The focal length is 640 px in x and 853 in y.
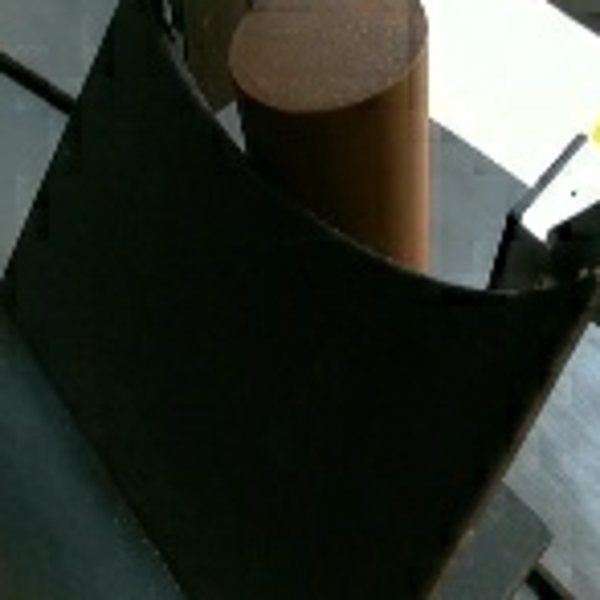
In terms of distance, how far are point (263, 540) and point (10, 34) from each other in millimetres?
368

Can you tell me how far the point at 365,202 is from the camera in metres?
0.128

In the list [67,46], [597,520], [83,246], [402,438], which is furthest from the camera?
[67,46]

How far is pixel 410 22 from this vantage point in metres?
0.128

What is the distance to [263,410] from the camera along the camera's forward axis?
117 millimetres

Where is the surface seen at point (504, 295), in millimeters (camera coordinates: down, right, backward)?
(0, 31, -99)

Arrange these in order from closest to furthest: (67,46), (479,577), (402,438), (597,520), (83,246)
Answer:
(402,438) < (83,246) < (479,577) < (597,520) < (67,46)

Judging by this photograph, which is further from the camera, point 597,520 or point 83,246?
point 597,520

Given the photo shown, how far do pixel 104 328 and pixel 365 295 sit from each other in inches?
2.48

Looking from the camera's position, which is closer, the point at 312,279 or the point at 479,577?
the point at 312,279

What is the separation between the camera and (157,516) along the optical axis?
126 mm

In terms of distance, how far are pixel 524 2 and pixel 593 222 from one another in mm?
555

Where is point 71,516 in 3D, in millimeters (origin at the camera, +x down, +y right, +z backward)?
(29, -41, -114)

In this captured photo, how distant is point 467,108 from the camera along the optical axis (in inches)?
23.64

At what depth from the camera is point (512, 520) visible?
18.4 cm

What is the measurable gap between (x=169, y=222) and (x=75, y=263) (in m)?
0.029

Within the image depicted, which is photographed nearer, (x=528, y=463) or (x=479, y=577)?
(x=479, y=577)

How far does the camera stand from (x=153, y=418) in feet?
0.428

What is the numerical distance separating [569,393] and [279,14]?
10.99 inches

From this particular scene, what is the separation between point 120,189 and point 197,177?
0.89 inches

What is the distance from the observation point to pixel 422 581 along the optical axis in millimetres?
98

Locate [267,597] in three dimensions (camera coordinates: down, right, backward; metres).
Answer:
(0.039, -0.006, -0.111)

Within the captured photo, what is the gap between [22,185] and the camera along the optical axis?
0.246 meters
